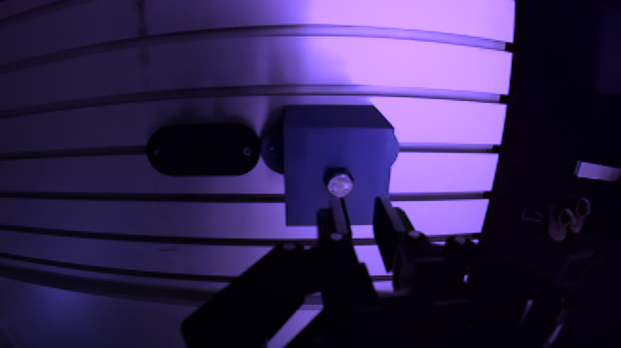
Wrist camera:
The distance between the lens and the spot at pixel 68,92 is 0.283 m.
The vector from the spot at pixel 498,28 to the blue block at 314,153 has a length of 0.205 m.
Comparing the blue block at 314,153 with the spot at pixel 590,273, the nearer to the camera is the blue block at 314,153.
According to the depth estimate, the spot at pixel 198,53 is 0.274 m from the camera.
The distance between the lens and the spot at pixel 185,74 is 0.281 m.
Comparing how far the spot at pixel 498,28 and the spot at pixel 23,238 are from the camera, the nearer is the spot at pixel 498,28.
